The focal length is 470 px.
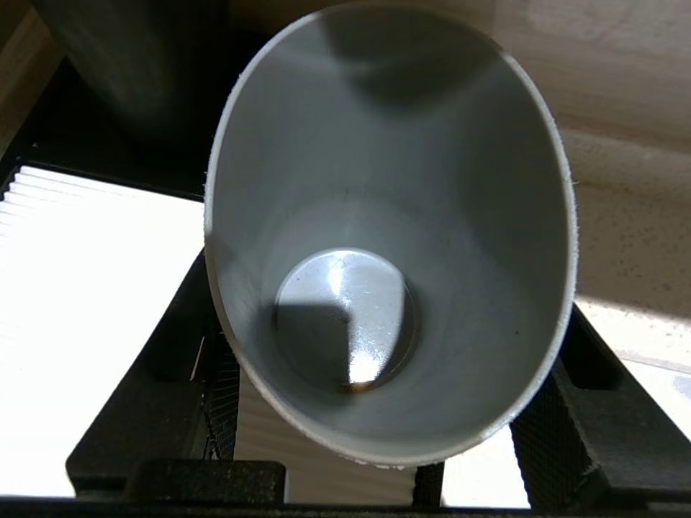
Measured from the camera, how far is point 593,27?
0.219m

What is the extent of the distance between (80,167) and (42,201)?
22 millimetres

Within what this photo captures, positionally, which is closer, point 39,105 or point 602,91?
point 39,105

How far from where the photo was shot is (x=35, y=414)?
16.3 centimetres

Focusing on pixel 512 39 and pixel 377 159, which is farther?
pixel 512 39

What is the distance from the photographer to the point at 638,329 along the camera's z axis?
268mm

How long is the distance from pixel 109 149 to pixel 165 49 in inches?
2.81

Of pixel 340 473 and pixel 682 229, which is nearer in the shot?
pixel 340 473

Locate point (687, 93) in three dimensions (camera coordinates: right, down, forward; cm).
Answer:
(16.9, -8.2, 23.7)

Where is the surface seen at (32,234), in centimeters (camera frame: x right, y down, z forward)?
(-13.3, -1.1, 19.1)

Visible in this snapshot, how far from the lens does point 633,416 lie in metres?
0.082

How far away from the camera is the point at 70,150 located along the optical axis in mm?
208

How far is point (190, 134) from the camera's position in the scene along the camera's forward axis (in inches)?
8.06

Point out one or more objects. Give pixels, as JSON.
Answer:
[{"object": "cup", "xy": [389, 237]}]

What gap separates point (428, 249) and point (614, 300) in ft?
0.581

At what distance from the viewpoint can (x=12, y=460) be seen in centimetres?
15.7

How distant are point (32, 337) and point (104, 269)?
37mm

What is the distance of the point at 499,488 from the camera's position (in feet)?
0.751
